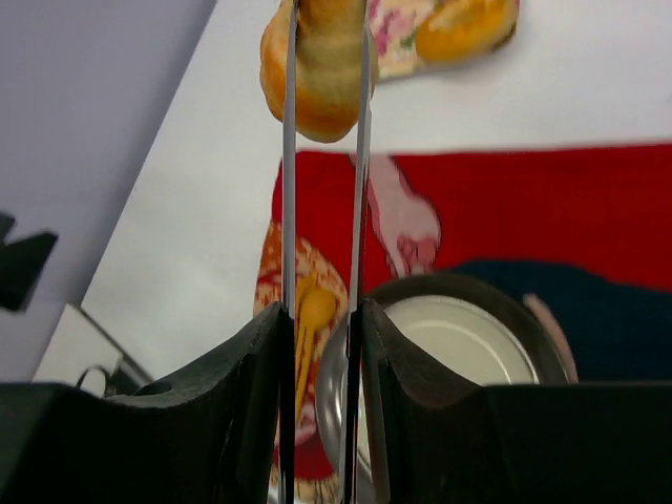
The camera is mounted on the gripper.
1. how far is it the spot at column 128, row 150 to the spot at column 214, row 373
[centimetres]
70.3 cm.
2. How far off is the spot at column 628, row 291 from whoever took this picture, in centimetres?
31.6 cm.
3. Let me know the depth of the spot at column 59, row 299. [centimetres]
68.8 cm.
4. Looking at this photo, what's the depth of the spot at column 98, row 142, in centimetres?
63.6 cm.
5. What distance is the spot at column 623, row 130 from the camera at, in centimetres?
34.5 cm.
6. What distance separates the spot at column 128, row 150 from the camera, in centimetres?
67.6 cm.
